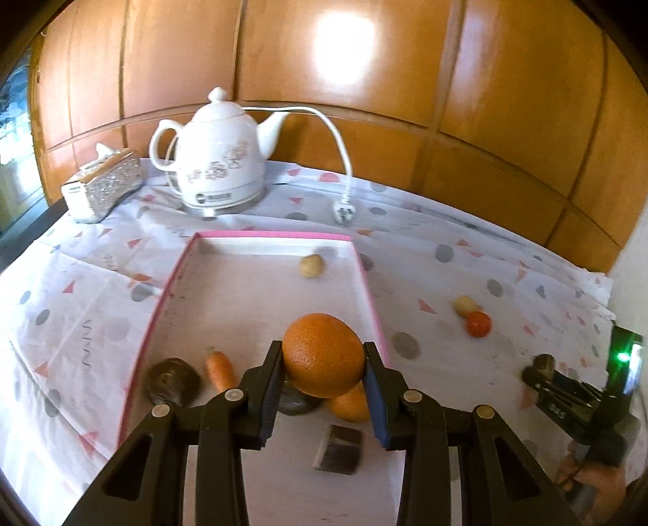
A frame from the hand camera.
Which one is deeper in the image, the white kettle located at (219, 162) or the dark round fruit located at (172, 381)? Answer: the white kettle
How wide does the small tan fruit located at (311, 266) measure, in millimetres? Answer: around 27 millimetres
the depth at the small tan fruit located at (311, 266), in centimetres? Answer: around 25.2 centimetres
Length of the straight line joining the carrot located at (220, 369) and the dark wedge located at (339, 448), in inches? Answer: around 3.9 inches
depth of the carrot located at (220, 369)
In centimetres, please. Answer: around 16.1 centimetres
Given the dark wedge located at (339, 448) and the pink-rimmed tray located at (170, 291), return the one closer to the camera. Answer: the dark wedge
